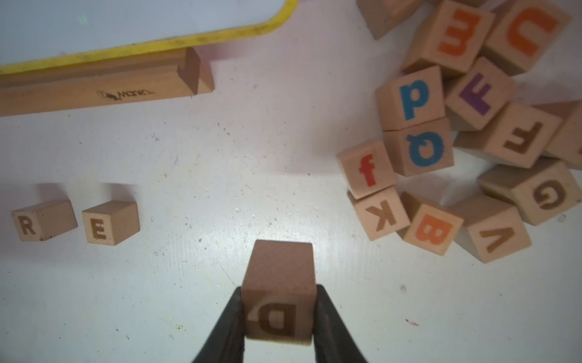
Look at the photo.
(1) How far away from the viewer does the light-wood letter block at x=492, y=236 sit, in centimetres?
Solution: Roughly 13.7cm
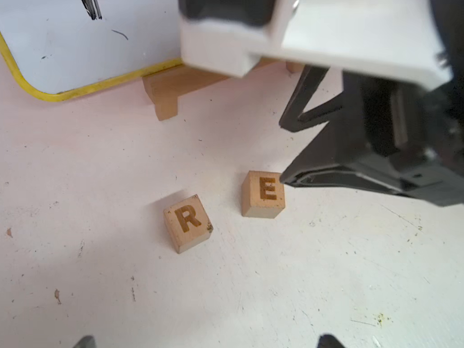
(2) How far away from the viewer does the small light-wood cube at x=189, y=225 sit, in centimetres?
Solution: Roughly 22.8cm
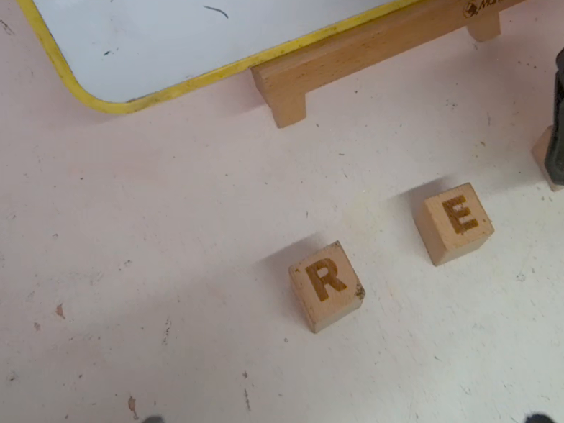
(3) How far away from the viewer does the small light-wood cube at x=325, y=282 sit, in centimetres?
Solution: Roughly 24.0cm
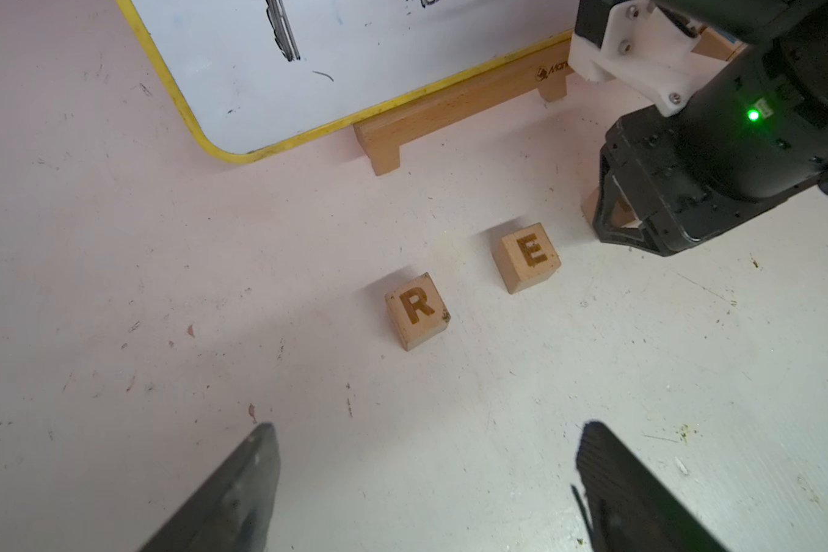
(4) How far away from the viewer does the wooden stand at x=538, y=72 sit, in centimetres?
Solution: Roughly 28.6cm
